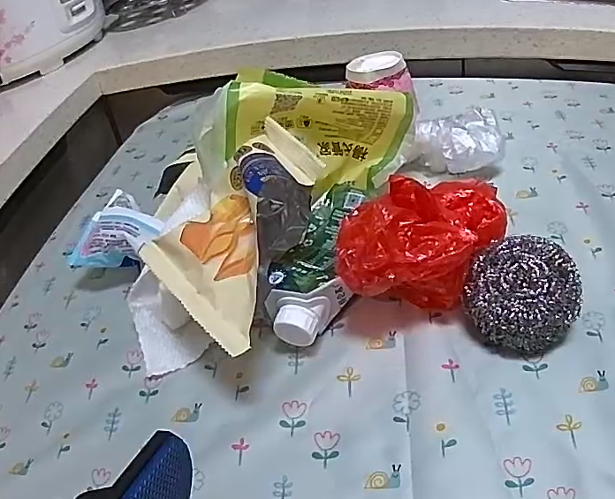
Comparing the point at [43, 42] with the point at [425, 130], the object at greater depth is the point at [43, 42].
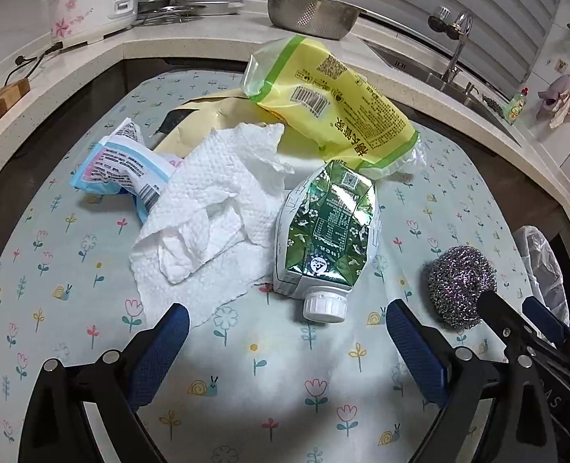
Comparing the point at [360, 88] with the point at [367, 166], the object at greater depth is the point at [367, 166].
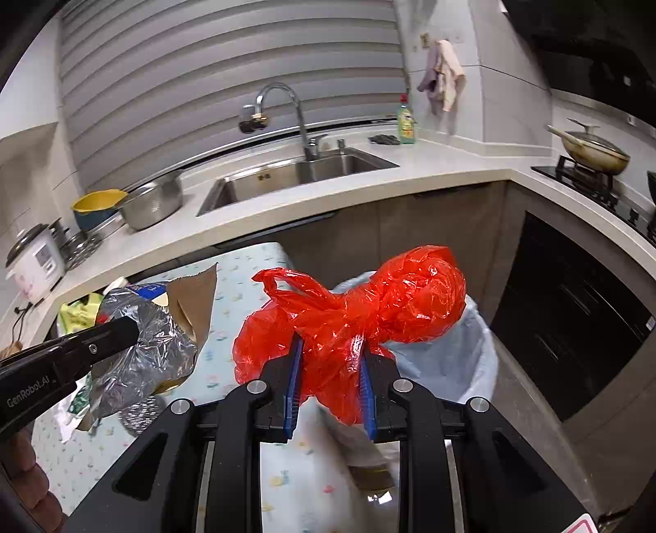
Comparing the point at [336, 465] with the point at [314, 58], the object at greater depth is the point at [314, 58].
